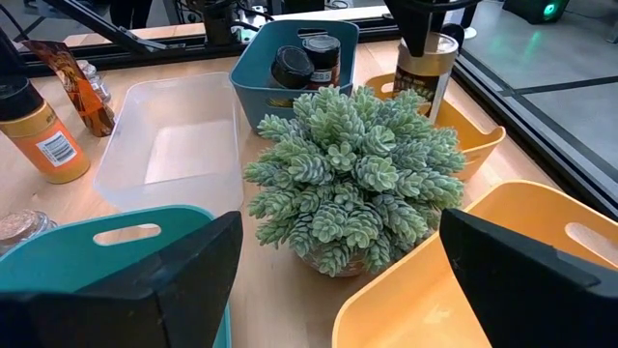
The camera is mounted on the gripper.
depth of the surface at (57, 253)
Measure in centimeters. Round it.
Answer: approx. 22 centimeters
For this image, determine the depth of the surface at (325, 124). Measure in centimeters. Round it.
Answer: approx. 20 centimeters
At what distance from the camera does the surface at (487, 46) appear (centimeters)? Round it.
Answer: approx. 244 centimeters
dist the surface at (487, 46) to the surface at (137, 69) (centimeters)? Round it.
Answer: approx. 268 centimeters
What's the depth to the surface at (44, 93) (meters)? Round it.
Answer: approx. 0.50 meters
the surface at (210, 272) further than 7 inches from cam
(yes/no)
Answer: no
